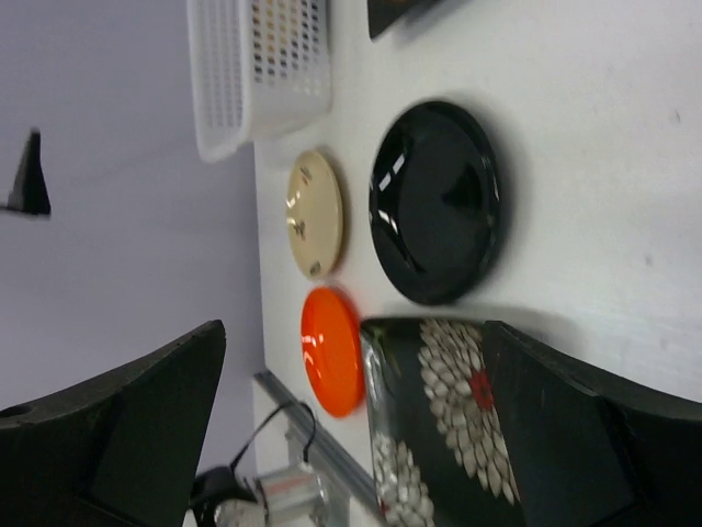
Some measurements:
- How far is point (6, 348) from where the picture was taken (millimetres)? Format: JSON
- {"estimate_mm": 640}
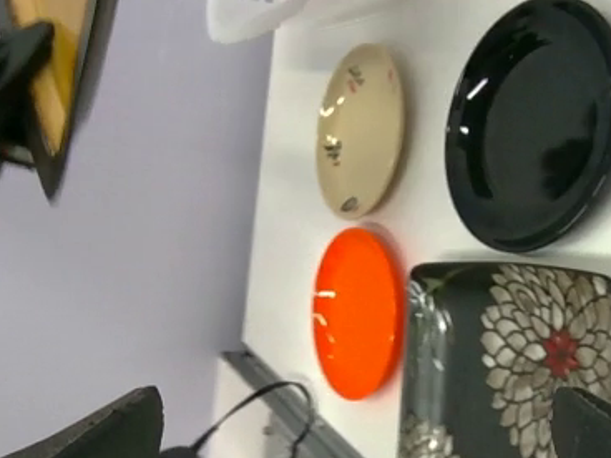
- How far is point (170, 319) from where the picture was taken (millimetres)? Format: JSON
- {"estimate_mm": 877}
